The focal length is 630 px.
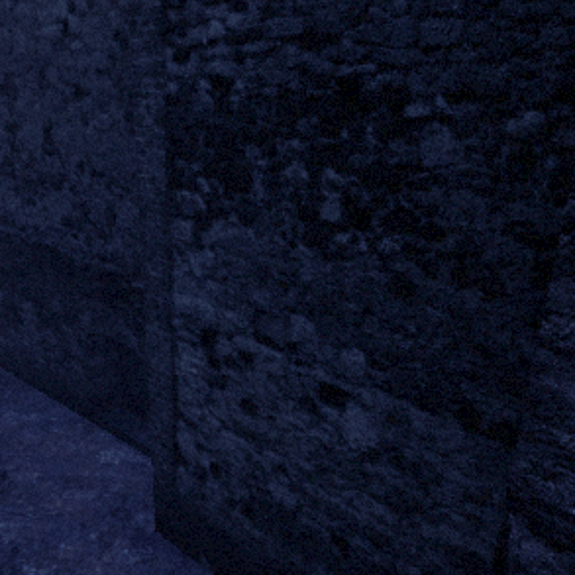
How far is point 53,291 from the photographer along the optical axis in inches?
345

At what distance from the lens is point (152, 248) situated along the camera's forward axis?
5642 millimetres

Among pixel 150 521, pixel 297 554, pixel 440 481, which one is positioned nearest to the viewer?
pixel 440 481

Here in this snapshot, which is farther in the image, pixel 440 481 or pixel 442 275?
pixel 440 481

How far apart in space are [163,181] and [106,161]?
7.11 feet

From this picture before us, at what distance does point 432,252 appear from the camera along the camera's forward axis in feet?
11.8

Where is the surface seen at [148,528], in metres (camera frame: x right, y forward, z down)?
(-1.48, 6.60, 2.60)

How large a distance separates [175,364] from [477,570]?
315 centimetres

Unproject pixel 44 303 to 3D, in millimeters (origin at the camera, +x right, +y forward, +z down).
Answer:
(-3397, 9047, 265)

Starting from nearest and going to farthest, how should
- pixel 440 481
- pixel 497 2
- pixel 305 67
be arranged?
1. pixel 497 2
2. pixel 440 481
3. pixel 305 67

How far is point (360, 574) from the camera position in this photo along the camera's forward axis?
14.6 ft

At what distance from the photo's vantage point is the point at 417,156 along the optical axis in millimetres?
3573

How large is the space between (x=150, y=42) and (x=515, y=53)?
307cm

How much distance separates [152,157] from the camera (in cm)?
540

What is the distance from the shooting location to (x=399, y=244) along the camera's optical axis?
3751 mm

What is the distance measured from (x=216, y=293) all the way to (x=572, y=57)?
10.1ft

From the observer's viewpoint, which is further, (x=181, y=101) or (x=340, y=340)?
(x=181, y=101)

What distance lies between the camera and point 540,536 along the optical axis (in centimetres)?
223

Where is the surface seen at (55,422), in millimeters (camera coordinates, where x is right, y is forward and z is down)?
(-3225, 8856, 1933)

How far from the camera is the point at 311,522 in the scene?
475 cm

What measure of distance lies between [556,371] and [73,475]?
22.2 ft

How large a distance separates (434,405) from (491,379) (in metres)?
0.44
